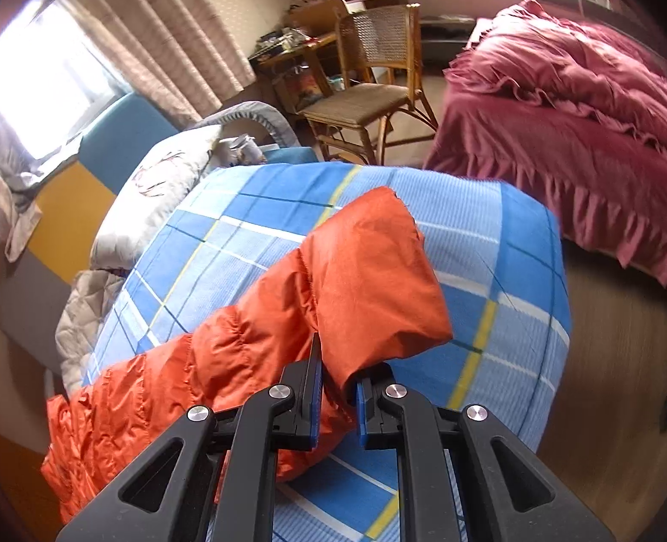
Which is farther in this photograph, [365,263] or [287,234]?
[287,234]

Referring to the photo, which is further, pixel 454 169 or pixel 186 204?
pixel 454 169

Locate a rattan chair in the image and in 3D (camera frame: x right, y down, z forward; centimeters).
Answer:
[370, 89], at (13.1, -64.5, 77.3)

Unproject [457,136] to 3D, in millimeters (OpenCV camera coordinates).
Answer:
(272, -297, 483)

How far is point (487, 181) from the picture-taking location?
0.685 feet

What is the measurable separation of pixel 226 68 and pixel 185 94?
253 mm

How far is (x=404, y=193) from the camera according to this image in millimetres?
221

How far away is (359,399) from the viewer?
0.246ft

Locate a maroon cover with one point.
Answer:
(571, 102)

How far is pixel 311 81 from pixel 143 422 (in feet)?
5.074

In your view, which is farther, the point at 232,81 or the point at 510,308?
the point at 232,81

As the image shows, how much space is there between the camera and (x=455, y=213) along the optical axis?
0.195 m

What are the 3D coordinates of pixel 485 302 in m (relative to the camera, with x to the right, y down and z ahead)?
(0.101, 0.020, 0.154)

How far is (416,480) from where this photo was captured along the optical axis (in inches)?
1.63

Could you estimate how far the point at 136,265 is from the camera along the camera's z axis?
0.353 meters

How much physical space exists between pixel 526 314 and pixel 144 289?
42.2 centimetres

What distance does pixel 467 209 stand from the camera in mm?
193

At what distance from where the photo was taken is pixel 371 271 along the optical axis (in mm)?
92

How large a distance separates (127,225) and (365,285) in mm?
689
